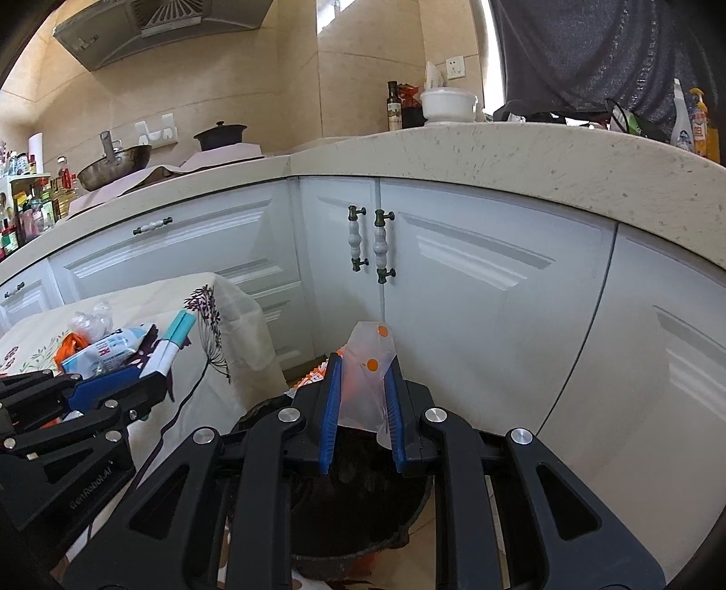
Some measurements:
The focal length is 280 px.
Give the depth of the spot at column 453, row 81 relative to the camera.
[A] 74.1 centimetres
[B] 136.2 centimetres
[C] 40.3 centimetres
[A] 74.1 centimetres
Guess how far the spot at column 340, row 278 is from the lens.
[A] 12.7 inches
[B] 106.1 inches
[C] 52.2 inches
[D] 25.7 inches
[D] 25.7 inches
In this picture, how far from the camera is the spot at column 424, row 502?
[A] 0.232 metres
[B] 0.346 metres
[A] 0.232 metres
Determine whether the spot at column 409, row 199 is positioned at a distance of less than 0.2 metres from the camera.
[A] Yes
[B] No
[B] No
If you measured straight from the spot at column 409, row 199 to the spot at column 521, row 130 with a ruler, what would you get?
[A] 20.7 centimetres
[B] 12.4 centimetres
[A] 20.7 centimetres
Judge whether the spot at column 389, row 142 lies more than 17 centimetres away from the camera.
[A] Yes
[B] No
[A] Yes
